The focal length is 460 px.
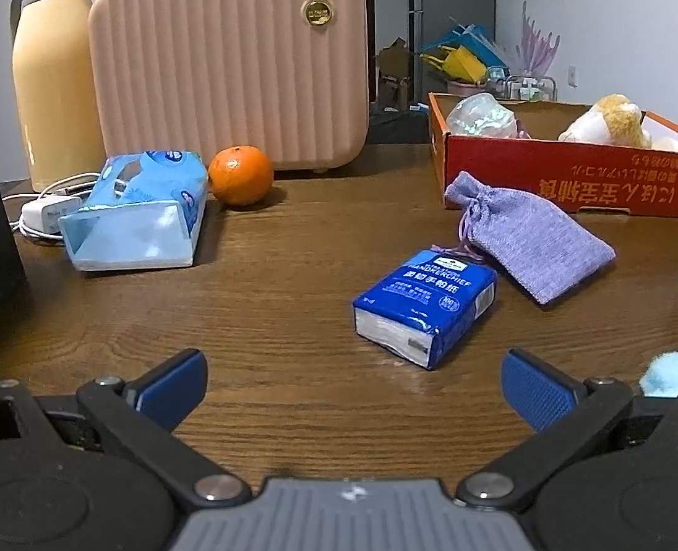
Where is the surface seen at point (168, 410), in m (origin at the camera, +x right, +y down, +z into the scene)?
(-0.046, 0.037, 0.115)

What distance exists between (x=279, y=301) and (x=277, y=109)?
9.48 inches

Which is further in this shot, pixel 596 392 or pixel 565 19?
pixel 565 19

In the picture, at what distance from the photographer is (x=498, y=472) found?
6.5 centimetres

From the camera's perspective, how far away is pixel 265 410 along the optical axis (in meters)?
0.220

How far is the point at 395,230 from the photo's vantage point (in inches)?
15.06

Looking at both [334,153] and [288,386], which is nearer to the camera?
[288,386]

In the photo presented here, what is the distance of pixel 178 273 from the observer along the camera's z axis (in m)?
0.337

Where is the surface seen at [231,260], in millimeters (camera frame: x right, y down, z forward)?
(-83, -11, 351)

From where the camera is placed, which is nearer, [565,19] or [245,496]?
[245,496]

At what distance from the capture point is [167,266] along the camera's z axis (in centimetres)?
33.9

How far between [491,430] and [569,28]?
6.612 ft

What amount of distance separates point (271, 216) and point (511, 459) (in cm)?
36.7

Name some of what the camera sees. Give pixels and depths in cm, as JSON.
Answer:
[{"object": "light-blue tissue bag", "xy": [139, 213], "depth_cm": 31.4}, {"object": "yellow thermos", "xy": [49, 71], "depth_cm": 43.1}, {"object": "pink case", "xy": [229, 59], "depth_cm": 42.4}, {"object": "blue tissue pack", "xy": [427, 306], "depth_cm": 24.3}]

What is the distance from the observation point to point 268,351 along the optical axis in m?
0.259

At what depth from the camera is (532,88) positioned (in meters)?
1.774

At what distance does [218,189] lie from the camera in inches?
16.42

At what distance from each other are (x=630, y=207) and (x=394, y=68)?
410.7cm
